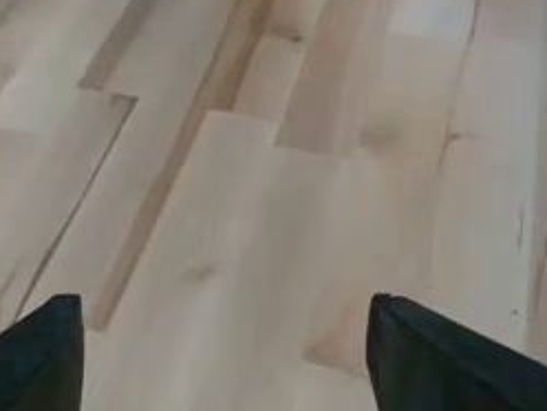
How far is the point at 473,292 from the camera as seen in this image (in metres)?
0.34

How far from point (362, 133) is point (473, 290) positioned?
0.360ft

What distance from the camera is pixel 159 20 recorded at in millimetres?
476

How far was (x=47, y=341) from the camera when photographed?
0.276ft

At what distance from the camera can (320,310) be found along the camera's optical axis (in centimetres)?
33.4

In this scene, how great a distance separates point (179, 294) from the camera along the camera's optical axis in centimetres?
33.7

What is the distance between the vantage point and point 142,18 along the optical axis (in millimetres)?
479

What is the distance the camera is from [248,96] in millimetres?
428

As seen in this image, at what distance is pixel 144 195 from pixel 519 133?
20.5 cm

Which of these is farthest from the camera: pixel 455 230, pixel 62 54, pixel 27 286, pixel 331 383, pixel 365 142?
pixel 62 54

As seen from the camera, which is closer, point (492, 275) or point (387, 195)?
point (492, 275)

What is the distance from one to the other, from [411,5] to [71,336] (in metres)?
0.43

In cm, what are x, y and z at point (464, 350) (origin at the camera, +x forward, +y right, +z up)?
(8.8, 2.2, -1.7)

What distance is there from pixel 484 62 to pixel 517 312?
0.570ft

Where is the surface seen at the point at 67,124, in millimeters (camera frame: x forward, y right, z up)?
(411, -123, 48)

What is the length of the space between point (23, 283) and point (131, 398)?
3.32 inches

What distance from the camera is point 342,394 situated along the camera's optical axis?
1.010ft

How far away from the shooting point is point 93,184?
15.00 inches

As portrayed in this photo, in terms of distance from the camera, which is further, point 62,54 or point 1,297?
point 62,54

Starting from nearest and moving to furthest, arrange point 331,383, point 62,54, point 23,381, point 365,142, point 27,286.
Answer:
point 23,381
point 331,383
point 27,286
point 365,142
point 62,54

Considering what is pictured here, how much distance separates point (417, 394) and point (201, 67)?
14.74 inches

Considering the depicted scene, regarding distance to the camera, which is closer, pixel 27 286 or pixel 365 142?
pixel 27 286

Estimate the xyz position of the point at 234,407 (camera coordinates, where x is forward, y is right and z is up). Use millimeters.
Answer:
(302, -17, -85)
